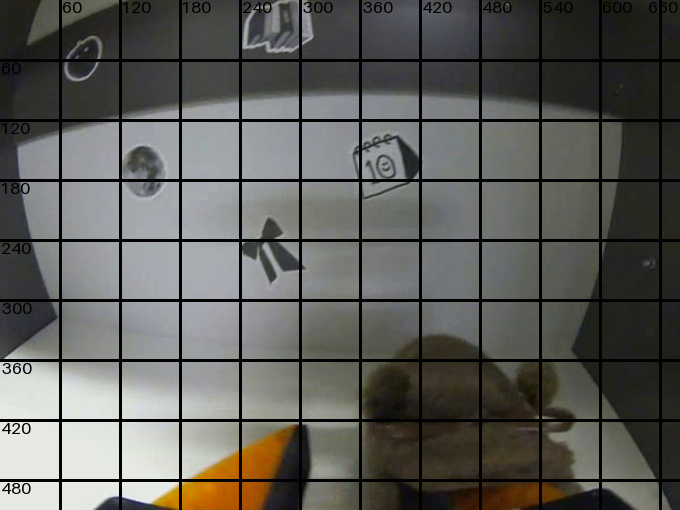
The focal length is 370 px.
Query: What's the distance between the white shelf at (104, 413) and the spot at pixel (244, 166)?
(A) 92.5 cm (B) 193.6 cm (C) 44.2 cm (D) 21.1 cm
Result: (D) 21.1 cm
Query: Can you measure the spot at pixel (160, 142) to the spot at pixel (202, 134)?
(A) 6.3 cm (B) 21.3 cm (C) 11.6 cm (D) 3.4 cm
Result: (D) 3.4 cm
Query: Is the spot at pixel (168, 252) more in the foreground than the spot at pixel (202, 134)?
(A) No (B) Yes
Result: (A) No
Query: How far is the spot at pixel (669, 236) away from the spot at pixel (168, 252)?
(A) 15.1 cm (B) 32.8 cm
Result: (B) 32.8 cm
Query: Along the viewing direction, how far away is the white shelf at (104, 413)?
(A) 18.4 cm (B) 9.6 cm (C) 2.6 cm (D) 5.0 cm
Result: (A) 18.4 cm
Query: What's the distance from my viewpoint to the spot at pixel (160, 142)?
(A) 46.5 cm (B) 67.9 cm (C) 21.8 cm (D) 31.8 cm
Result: (C) 21.8 cm
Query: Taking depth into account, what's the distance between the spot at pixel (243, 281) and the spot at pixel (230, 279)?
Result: 1.0 cm
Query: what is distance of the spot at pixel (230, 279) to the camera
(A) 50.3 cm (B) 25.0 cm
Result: (B) 25.0 cm
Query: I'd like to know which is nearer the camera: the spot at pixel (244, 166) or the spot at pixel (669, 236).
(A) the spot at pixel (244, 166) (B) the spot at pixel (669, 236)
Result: (B) the spot at pixel (669, 236)
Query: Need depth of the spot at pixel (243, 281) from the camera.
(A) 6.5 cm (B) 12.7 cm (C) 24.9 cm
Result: (C) 24.9 cm
